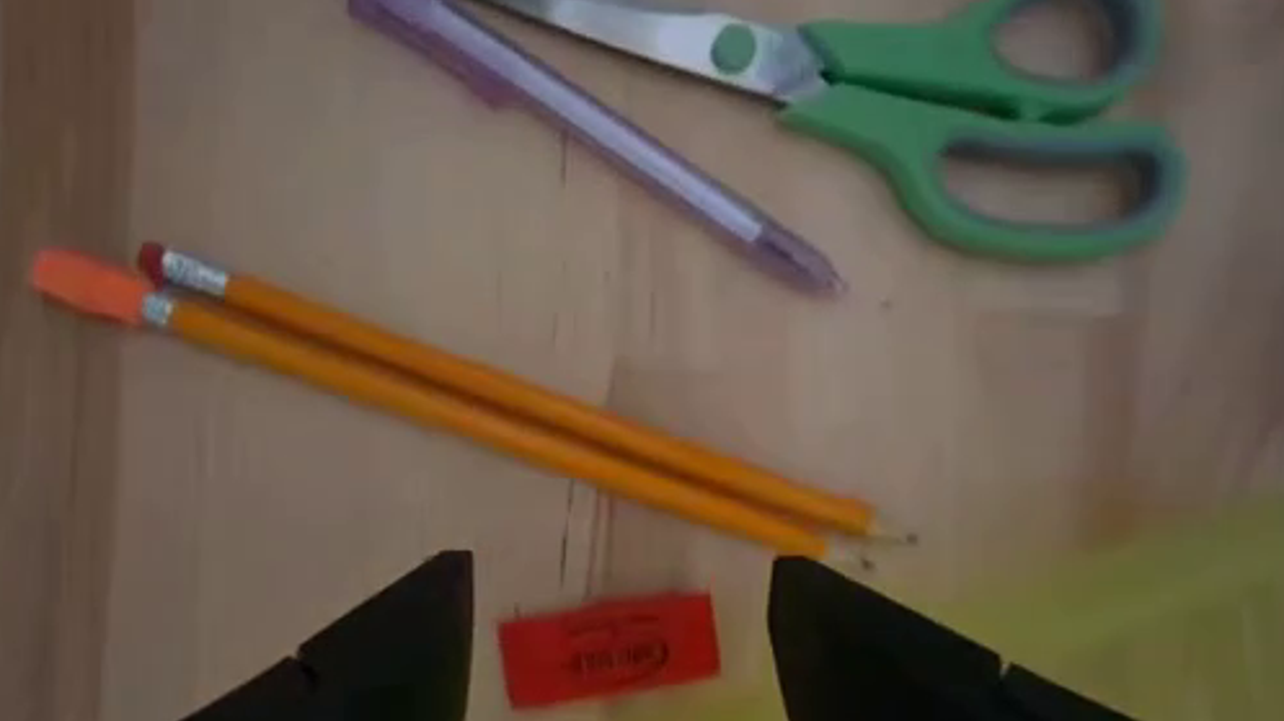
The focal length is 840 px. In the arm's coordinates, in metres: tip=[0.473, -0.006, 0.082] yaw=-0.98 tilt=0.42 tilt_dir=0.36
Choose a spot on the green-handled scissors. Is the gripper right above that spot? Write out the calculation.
Green-handled scissors: pixel (970, 112)
Spot straight below the gripper: (563, 559)
Gap right in the picture: about 0.104 m
Gap up in the picture: about 0.114 m
Picture right, in the arm's axes = (cos(yaw), sin(yaw)) = (cos(-0.98), sin(-0.98)) = (0.557, -0.830)
Picture up, in the arm's axes = (-sin(yaw), cos(yaw)) = (0.830, 0.557)
Move = gap right * picture right + gap up * picture up = 0.104 * (0.557, -0.830) + 0.114 * (0.830, 0.557) = (0.153, -0.023) m
New position = tip + move = (0.473, -0.006) + (0.153, -0.023) = (0.626, -0.029) m
Length of the move = sqrt(0.153^2 + (-0.023)^2) = 0.155 m
Lined up (within 0.02 m)? 0.155 >= 0.02, so no
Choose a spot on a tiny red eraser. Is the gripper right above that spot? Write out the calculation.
Tiny red eraser: pixel (608, 647)
Spot straight below the gripper: (563, 559)
Gap right in the picture: about 0.010 m
Gap up in the picture: about -0.020 m
Picture right, in the arm's axes = (cos(yaw), sin(yaw)) = (cos(-0.98), sin(-0.98)) = (0.557, -0.830)
Picture up, in the arm's axes = (-sin(yaw), cos(yaw)) = (0.830, 0.557)
Move = gap right * picture right + gap up * picture up = 0.010 * (0.557, -0.830) + (-0.020) * (0.830, 0.557) = (-0.011, -0.019) m
New position = tip + move = (0.473, -0.006) + (-0.011, -0.019) = (0.462, -0.025) m
Length of the move = sqrt((-0.011)^2 + (-0.019)^2) = 0.022 m
Lined up (within 0.02 m)? 0.022 >= 0.02, so no
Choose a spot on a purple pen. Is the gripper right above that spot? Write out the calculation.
Purple pen: pixel (595, 138)
Spot straight below the gripper: (563, 559)
Gap right in the picture: about 0.006 m
Gap up in the picture: about 0.103 m
Picture right, in the arm's axes = (cos(yaw), sin(yaw)) = (cos(-0.98), sin(-0.98)) = (0.557, -0.830)
Picture up, in the arm's axes = (-sin(yaw), cos(yaw)) = (0.830, 0.557)
Move = gap right * picture right + gap up * picture up = 0.006 * (0.557, -0.830) + 0.103 * (0.830, 0.557) = (0.089, 0.052) m
New position = tip + move = (0.473, -0.006) + (0.089, 0.052) = (0.562, 0.046) m
Length of the move = sqrt(0.089^2 + 0.052^2) = 0.103 m
Lined up (within 0.02 m)? 0.103 >= 0.02, so no
